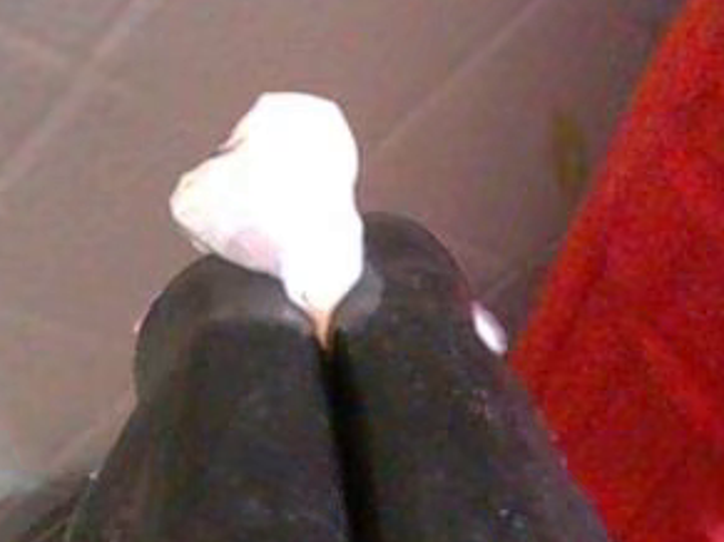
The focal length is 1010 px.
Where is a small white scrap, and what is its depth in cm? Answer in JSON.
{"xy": [277, 205], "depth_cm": 7.5}
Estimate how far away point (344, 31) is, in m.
0.297
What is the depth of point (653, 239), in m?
0.253
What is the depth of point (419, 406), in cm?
6.4
